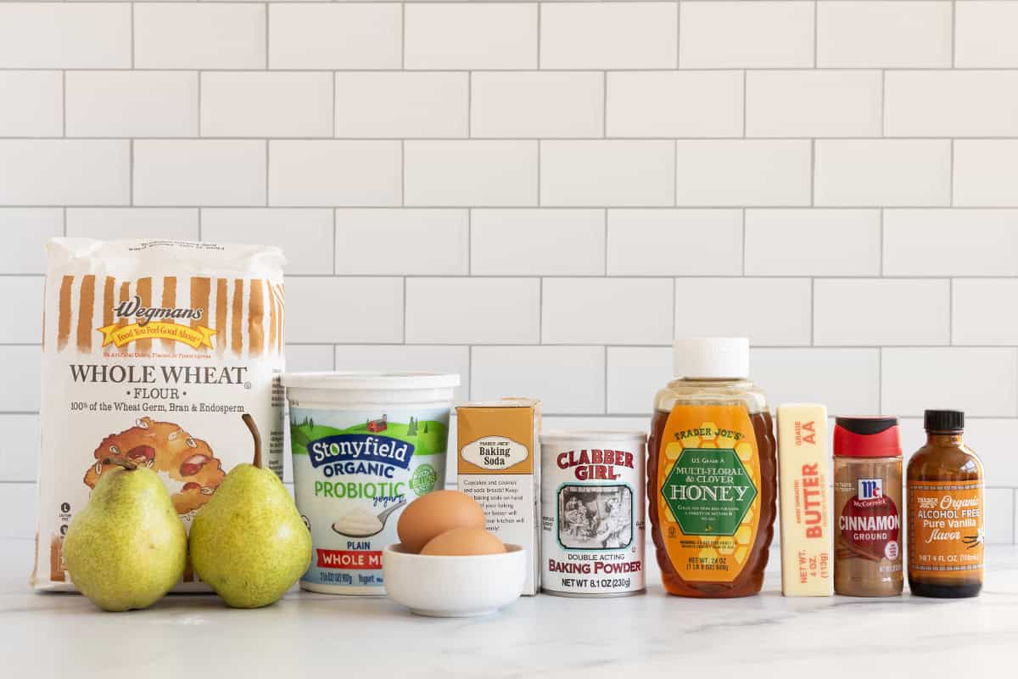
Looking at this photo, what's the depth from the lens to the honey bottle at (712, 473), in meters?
0.969 m
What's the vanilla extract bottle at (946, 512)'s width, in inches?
1.8 in
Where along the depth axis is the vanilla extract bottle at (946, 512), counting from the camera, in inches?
37.7 in
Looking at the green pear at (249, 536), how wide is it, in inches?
2.9 in
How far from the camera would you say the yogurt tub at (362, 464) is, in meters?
0.977 m
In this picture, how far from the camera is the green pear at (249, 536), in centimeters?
92.5 cm
